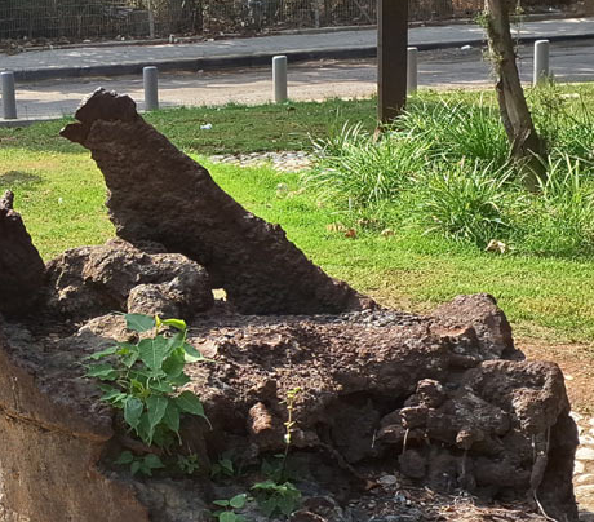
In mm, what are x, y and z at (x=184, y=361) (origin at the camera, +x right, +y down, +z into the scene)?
(-339, 300, 3975)

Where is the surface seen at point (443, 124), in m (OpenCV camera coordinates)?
(1.20, -1.12, 11.09)

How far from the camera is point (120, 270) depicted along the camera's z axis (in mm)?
4809

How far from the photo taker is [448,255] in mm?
8777

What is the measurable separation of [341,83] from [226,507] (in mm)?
16173

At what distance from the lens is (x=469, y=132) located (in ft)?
35.0

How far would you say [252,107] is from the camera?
15879mm

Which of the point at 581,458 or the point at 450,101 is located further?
the point at 450,101

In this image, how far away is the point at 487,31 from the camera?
1041 centimetres

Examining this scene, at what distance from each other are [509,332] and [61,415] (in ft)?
5.84

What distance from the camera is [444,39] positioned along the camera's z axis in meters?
25.0

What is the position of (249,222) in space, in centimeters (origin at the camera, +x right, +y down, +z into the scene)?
(-18, -15, 512)

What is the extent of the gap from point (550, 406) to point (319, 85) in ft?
50.6

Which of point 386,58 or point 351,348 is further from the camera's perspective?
point 386,58

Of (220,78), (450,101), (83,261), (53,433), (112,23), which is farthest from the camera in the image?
(112,23)

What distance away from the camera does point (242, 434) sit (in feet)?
13.6

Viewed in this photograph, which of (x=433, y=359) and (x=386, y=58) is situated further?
(x=386, y=58)

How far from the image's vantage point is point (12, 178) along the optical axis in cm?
1182

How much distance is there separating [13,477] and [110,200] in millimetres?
1405

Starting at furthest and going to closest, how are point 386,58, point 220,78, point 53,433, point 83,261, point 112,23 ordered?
point 112,23 → point 220,78 → point 386,58 → point 83,261 → point 53,433

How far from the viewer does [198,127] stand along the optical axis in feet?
47.0

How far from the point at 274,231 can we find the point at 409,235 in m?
4.18

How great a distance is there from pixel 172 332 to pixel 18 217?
87cm
